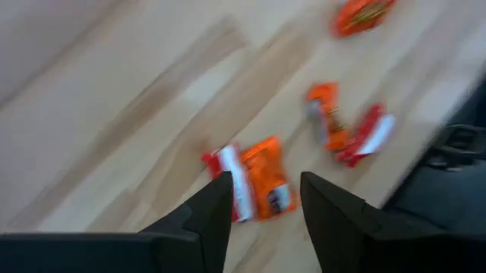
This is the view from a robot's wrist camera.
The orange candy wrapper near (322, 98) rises 0.018 m from the table.
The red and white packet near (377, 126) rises 0.025 m from the table.
